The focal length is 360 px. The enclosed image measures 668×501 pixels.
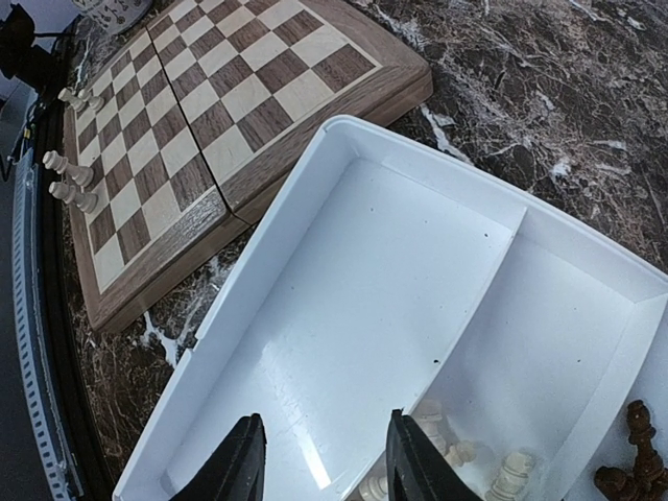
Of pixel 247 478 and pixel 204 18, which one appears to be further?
pixel 204 18

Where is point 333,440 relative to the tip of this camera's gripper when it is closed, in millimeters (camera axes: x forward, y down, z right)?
(75, 47, 4)

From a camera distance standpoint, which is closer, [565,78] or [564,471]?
[564,471]

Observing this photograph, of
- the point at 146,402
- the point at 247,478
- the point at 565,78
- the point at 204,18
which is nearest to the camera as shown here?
the point at 247,478

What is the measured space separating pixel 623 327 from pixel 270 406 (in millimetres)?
193

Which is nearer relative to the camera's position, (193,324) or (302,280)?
(302,280)

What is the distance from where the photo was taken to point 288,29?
0.223 m

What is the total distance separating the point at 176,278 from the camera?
22.0 cm

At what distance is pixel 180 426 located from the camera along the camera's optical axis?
18.6cm

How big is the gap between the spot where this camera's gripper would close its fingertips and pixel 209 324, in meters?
0.093

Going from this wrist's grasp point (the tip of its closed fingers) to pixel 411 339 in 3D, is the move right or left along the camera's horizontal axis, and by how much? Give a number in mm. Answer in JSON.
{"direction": "right", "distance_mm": 43}

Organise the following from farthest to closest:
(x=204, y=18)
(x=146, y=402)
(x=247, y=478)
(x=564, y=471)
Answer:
(x=204, y=18) > (x=146, y=402) > (x=564, y=471) > (x=247, y=478)

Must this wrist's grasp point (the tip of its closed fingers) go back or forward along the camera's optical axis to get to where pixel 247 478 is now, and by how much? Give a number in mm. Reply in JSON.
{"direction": "back", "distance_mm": 18}

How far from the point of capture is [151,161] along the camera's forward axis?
233 mm

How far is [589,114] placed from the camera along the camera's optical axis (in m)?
0.165

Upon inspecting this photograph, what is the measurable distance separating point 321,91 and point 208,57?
0.117 m

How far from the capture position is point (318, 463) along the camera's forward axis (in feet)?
0.551

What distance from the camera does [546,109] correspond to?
17.5 cm

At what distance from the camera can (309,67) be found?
20.6 centimetres

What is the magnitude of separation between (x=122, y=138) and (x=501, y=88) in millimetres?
287

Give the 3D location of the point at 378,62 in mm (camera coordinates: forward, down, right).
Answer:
(191, -112, 32)

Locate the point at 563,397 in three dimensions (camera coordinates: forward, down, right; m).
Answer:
(0.137, 0.071, 0.116)

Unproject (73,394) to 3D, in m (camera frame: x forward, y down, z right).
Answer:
(0.245, 0.126, -0.222)

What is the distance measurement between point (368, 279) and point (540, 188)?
0.107 metres

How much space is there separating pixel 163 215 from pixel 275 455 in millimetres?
162

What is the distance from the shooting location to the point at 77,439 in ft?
0.764

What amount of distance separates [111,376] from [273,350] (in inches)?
5.94
